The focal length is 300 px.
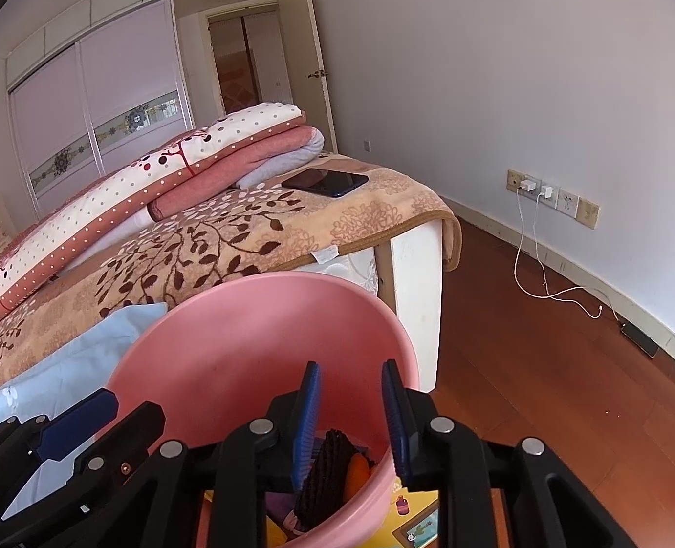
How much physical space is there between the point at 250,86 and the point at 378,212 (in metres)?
3.34

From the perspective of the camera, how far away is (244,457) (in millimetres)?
61

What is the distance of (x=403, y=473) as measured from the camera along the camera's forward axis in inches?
2.61

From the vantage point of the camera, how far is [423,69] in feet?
3.98

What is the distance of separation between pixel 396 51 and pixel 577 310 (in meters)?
1.55

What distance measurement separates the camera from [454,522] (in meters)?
0.04

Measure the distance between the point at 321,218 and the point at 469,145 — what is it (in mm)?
1126

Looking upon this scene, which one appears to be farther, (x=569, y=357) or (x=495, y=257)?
(x=495, y=257)

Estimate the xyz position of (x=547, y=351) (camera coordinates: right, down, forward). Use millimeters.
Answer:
(584, 208, 672)

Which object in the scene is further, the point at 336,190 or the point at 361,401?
the point at 336,190

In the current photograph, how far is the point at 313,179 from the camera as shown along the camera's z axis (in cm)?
49.5

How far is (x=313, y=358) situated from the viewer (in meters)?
0.26

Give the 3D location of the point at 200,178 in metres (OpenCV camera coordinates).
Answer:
(-0.269, -0.190, 0.527)

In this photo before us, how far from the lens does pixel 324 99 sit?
7.297 ft

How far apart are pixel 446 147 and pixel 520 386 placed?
1164mm

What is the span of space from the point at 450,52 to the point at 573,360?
1303 mm

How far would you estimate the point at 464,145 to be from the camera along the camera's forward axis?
3.997ft

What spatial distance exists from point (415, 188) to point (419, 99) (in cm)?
126.0

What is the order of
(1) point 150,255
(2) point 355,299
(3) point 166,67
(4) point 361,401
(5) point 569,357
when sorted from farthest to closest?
(3) point 166,67 > (5) point 569,357 > (1) point 150,255 > (4) point 361,401 > (2) point 355,299

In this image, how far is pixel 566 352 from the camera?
0.65 m

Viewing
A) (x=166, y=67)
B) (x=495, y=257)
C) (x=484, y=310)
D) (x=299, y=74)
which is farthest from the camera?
(x=299, y=74)

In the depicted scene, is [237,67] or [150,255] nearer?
[150,255]

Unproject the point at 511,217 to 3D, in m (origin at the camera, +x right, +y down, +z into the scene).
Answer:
(0.734, -0.254, 1.114)
